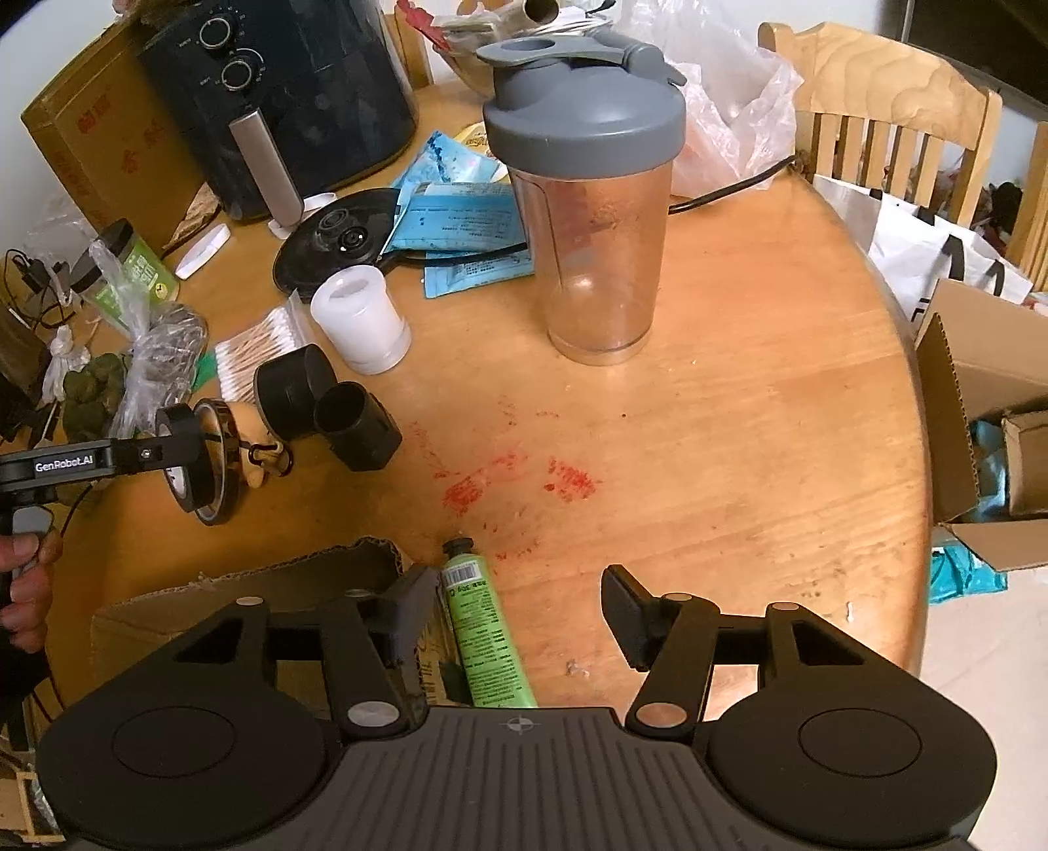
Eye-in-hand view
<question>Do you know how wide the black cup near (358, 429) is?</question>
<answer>The breadth of the black cup near (358, 429) is about 4 cm.</answer>
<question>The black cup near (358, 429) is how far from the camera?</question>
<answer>The estimated depth of the black cup near (358, 429) from the camera is 27 cm.</answer>
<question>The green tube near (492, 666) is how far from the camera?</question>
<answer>Looking through the camera, the green tube near (492, 666) is about 23 cm away.</answer>
